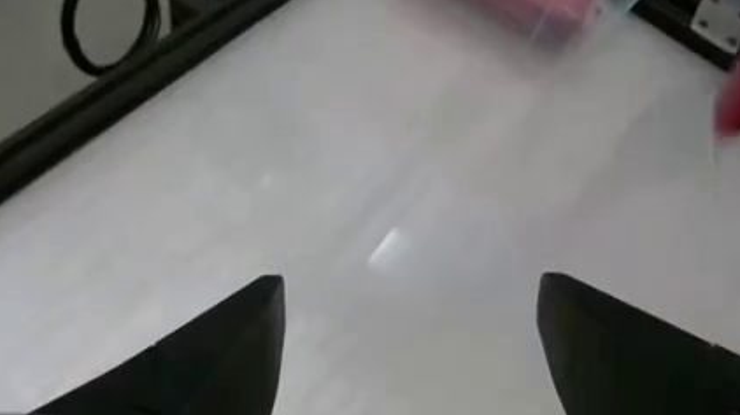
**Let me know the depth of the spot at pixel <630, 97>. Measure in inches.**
19.3

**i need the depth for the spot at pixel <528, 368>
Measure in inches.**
13.3

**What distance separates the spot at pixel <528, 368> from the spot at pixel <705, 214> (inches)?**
8.5

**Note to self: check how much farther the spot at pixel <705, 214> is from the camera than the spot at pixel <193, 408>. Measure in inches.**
14.9

